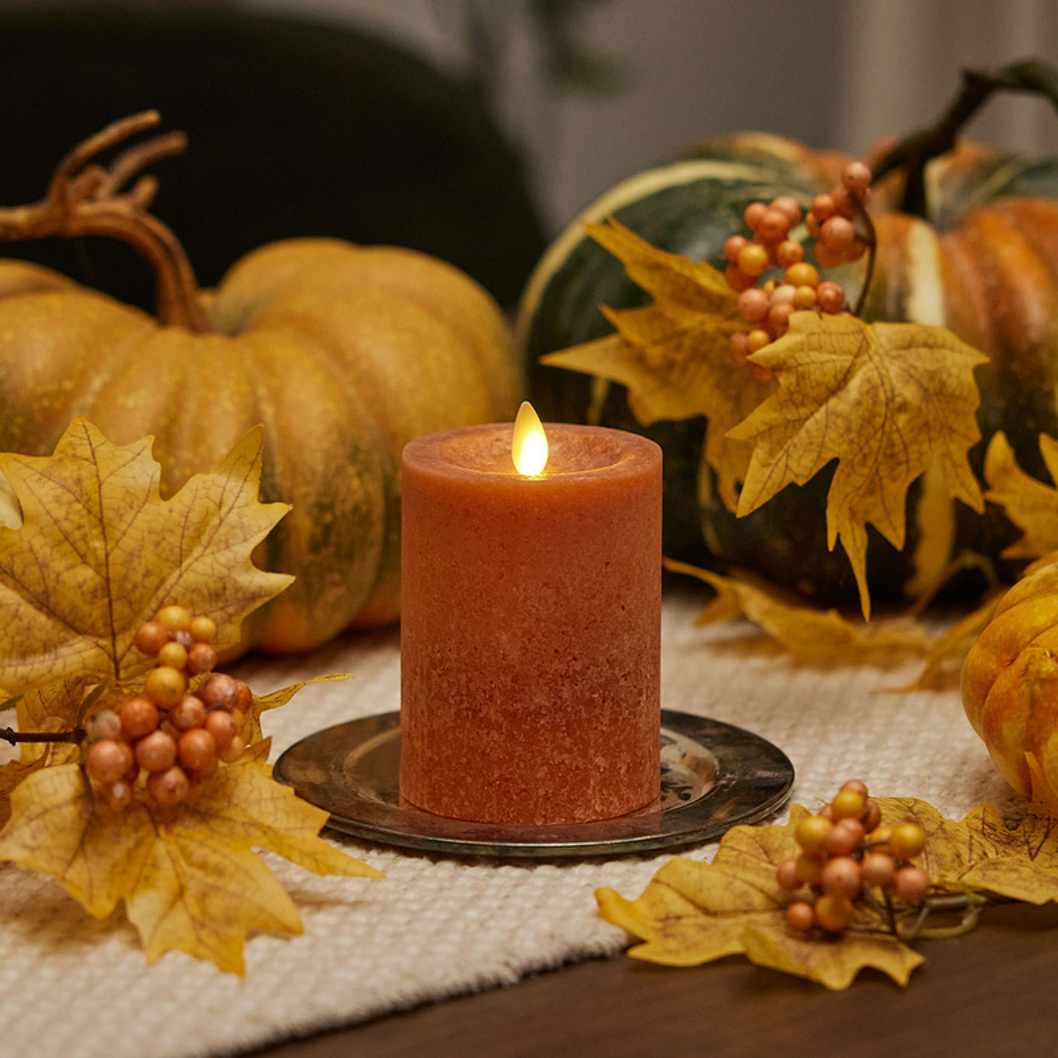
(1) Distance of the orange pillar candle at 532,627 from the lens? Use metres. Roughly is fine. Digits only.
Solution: 0.66
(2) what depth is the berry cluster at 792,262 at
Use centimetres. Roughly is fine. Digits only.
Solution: 74
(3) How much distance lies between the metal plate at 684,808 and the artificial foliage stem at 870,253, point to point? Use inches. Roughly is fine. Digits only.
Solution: 8
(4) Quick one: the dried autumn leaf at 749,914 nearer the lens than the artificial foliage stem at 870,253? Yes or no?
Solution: Yes
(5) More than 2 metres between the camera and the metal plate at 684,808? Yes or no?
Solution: No
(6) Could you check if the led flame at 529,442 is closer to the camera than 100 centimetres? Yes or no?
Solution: Yes
